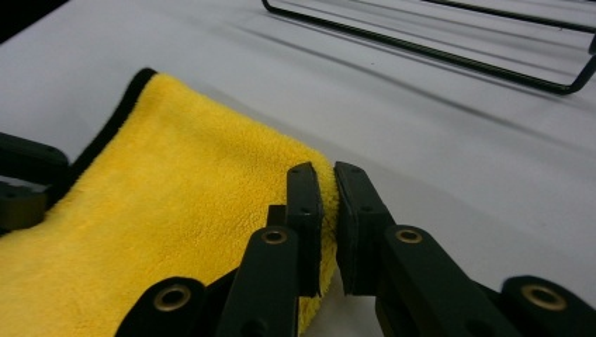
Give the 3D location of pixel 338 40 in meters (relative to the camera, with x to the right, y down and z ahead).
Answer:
(0.026, -0.082, 0.196)

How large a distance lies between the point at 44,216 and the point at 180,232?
0.086m

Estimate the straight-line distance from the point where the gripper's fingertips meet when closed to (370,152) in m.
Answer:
0.044

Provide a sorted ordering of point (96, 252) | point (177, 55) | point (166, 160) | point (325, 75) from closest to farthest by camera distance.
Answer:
point (96, 252)
point (166, 160)
point (325, 75)
point (177, 55)

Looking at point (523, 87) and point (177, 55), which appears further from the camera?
point (177, 55)

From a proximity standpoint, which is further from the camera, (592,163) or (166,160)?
(166,160)

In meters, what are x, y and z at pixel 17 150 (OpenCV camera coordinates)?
(-0.144, -0.009, 0.157)

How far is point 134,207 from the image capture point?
144mm

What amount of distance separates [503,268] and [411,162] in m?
0.054

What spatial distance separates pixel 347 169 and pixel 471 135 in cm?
7.4

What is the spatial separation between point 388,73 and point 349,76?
0.022 meters

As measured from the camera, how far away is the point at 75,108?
0.227m

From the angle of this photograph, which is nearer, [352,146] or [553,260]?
[553,260]

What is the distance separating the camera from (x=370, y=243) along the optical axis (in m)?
0.076

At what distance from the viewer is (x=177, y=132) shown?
164 mm

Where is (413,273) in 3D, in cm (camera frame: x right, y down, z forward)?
(2.2, 2.0, 5.7)

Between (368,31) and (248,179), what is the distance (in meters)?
0.127

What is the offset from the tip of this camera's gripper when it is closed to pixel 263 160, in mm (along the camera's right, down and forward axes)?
(-23, -10, 14)

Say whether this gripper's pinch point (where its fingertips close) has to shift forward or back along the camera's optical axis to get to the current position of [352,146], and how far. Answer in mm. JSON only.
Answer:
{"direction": "forward", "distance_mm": 37}

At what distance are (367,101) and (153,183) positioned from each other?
11.7cm

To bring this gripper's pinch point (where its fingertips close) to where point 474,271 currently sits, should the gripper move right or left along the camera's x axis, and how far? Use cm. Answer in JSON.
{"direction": "right", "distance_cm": 5.5}

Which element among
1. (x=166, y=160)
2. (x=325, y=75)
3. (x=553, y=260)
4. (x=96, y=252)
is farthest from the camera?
(x=325, y=75)

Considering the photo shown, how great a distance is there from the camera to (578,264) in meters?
0.103

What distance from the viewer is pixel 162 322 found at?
0.164 ft

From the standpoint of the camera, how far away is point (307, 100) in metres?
0.174

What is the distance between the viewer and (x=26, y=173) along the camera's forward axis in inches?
6.44

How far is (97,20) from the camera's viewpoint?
0.988 ft
